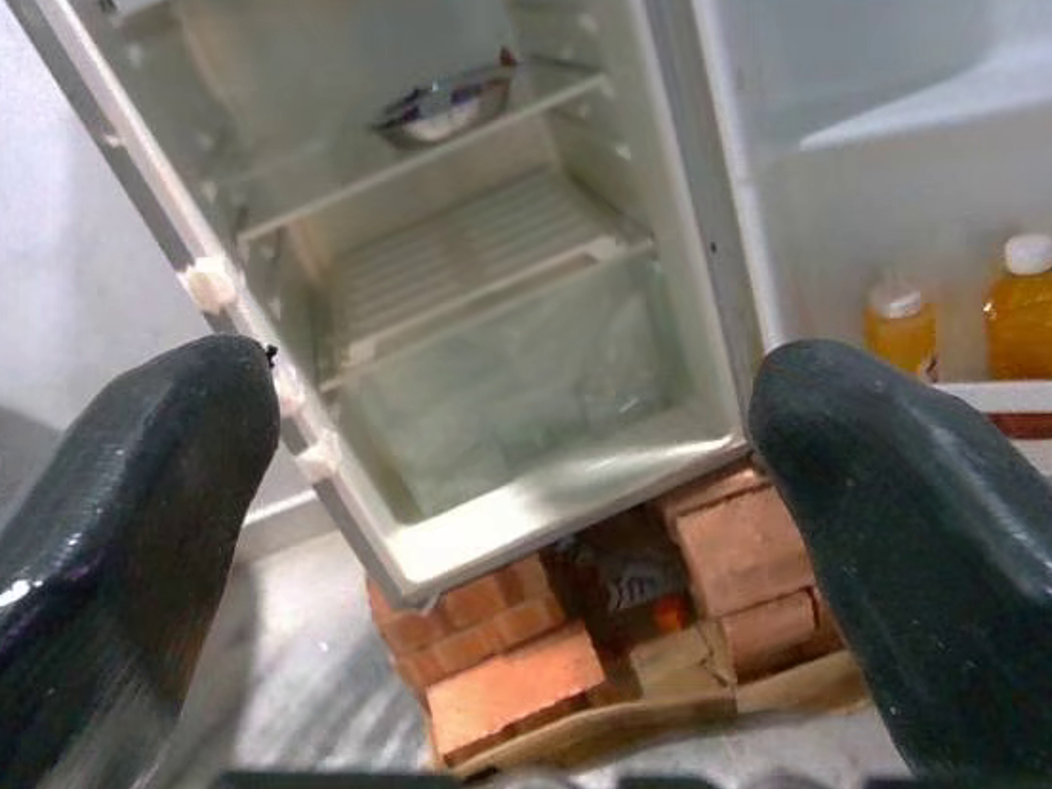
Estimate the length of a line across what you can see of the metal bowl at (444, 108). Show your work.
Physical span ≈ 13.0 cm
Edges: (381, 135), (511, 80)
Span in the image = √((511 - 381)² + (135 - 80)²) = 141 px
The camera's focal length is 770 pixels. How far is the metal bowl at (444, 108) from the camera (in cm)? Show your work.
Distance = focal length × physical span / span in the image = 770 × 13.0 / 141 = 71.0 cm
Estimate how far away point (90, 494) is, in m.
0.06
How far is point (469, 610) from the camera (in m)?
0.91
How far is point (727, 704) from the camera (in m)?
0.84
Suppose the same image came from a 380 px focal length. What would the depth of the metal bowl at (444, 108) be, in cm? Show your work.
Distance = focal length × physical span / span in the image = 380 × 13.0 / 141 = 35.0 cm
